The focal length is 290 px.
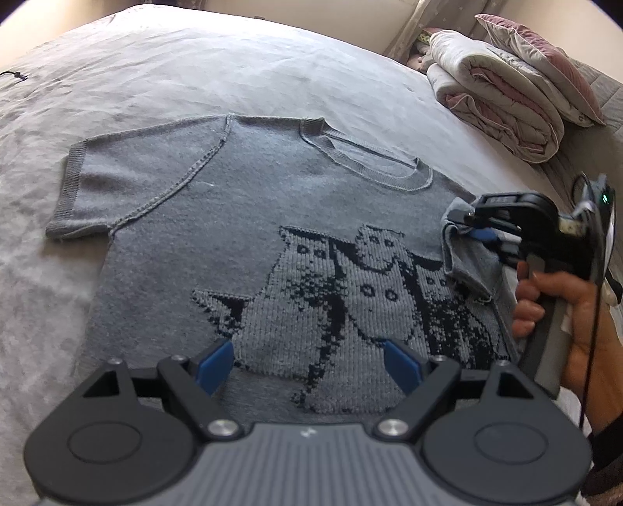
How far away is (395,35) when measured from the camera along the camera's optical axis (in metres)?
1.51

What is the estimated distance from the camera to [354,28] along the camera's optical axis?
1518mm

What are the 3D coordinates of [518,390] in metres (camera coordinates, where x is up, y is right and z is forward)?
(-0.036, 0.065, 0.067)

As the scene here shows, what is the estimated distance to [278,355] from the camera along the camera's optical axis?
0.552ft

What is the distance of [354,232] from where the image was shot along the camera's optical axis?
24.8 centimetres

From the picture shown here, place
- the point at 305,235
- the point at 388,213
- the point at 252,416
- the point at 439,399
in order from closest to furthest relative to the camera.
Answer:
the point at 439,399 → the point at 252,416 → the point at 305,235 → the point at 388,213

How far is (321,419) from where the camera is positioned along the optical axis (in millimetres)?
153

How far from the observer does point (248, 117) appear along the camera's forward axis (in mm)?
303

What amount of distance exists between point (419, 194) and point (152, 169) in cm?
29.3

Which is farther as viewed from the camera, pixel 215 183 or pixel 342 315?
pixel 215 183

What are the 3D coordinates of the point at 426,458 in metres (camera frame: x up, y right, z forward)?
(-0.038, 0.025, 0.048)

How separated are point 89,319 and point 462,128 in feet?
2.76

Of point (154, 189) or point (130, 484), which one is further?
point (154, 189)

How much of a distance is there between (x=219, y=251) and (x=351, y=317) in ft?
0.33

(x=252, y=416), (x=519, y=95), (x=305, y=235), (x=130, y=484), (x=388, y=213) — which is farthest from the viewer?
(x=519, y=95)

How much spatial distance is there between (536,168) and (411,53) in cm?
138.9

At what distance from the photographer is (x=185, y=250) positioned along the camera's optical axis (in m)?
0.19

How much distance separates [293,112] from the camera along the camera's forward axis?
362 millimetres

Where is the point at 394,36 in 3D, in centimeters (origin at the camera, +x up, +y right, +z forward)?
(172.7, 62.9, 152.2)

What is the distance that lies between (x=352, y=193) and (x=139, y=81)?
37.2cm

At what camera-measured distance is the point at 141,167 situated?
22.1 centimetres

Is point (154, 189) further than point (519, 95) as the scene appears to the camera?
No

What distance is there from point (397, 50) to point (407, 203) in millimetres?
2012
